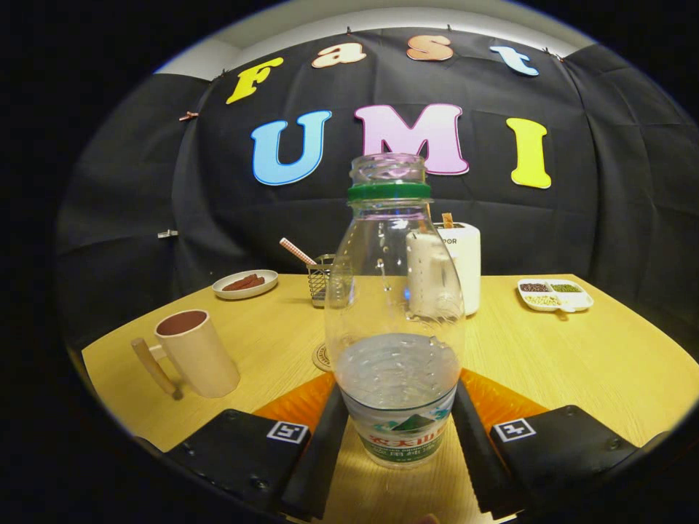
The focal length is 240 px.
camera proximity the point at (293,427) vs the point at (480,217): the point at (293,427)
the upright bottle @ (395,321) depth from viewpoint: 8.3 centimetres
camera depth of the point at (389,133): 62.4 centimetres
